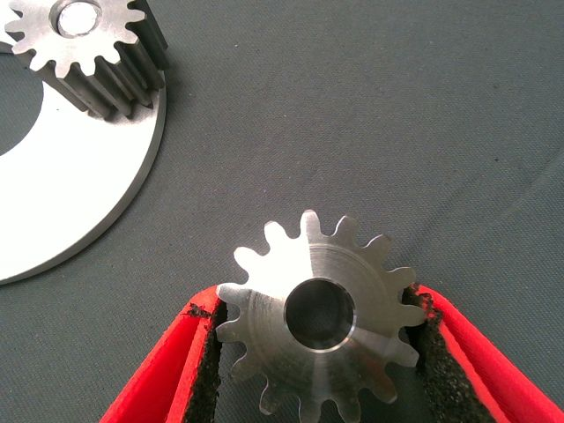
How far is the smaller gear near (265, 330) from where the picture was taken in millimetres? Return JSON.

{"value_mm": 74}

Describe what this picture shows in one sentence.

A gripper with red and black fingers holds a silver metal gear above a dark grey surface, with another gear resting on a flat, round, light-coloured piece at the upper left.

is the round silver plate near (79, 184) further away than 50 mm from cam
Return JSON.

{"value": true}

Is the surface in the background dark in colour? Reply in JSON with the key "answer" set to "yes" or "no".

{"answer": "yes"}

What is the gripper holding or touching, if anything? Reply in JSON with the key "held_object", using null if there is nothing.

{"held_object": "metal gear"}

